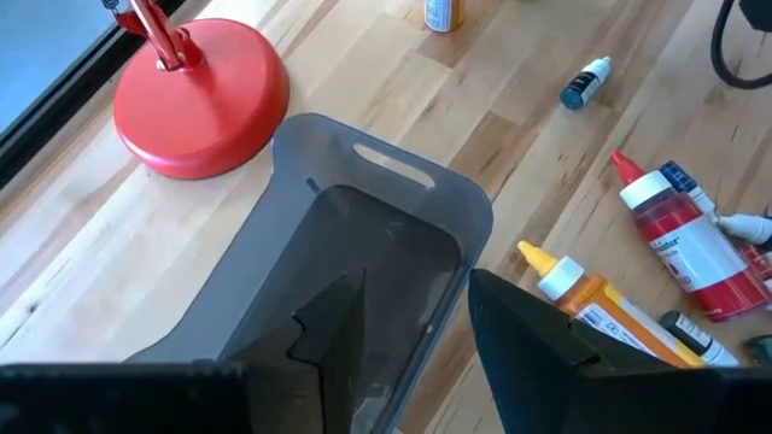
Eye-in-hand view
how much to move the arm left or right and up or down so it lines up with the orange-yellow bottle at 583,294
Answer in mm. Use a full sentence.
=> In the wrist camera view, aligning the jaws with the orange-yellow bottle at 583,294 takes a move of 105 mm right and 65 mm down.
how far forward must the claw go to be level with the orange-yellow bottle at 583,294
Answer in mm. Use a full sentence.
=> The remaining forward travel before the fingers are even with the orange-yellow bottle at 583,294 is 105 mm.
